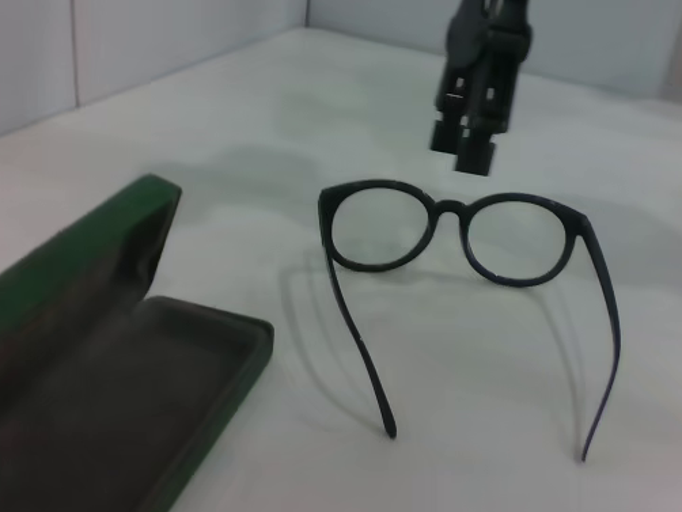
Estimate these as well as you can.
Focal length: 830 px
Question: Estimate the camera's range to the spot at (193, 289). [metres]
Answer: 0.431 metres.

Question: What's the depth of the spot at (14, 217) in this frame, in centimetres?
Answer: 48.1 centimetres.

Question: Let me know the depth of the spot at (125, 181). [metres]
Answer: 0.537 metres.

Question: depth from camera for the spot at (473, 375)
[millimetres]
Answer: 388 millimetres.

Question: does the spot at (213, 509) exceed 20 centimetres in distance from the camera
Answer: Yep.

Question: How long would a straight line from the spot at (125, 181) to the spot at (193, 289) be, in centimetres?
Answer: 13.9 centimetres.

